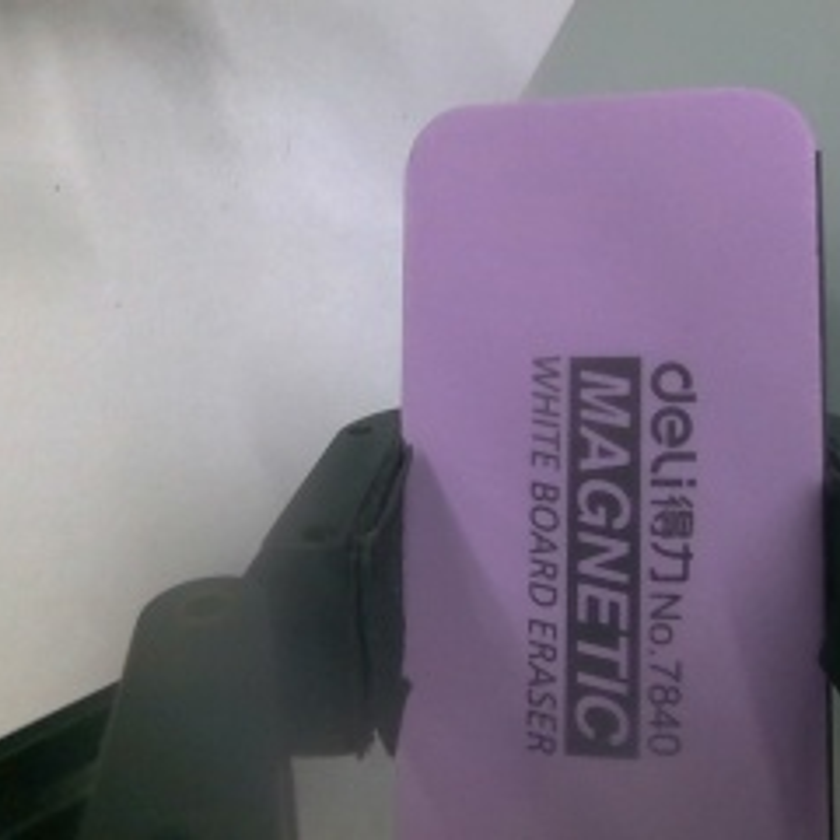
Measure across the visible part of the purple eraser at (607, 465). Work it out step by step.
Real size ≈ 4.2 cm
Endpoints: (414, 465), (820, 465)
Size in pixels = 820 − 414 = 406 px
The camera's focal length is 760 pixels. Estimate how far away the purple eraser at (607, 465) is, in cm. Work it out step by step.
Distance = focal length × real size ÷ size in pixels = 760 × 4.2 ÷ 406 = 7.9 cm
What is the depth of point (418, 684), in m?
0.080
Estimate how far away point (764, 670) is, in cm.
7.5
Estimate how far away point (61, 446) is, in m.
0.171
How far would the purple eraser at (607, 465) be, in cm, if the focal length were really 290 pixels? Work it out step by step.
Distance = focal length × real size ÷ size in pixels = 290 × 4.2 ÷ 406 = 3.0 cm
